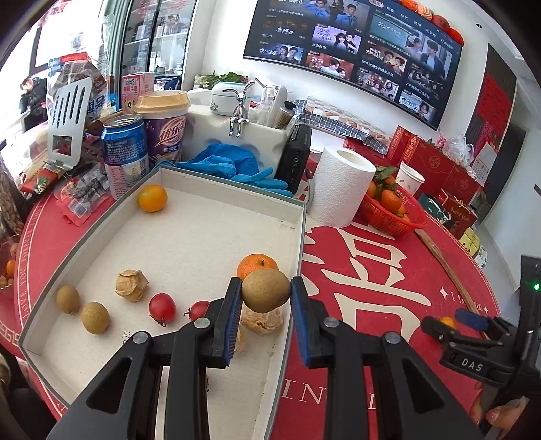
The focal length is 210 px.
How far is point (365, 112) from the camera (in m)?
1.462
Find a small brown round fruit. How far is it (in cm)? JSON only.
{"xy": [96, 310], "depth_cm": 11.5}
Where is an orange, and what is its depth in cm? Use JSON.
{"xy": [153, 197], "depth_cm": 21.8}
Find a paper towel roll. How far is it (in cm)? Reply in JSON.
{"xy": [342, 176], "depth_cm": 23.7}
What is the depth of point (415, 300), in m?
0.221
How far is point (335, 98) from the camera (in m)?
1.461
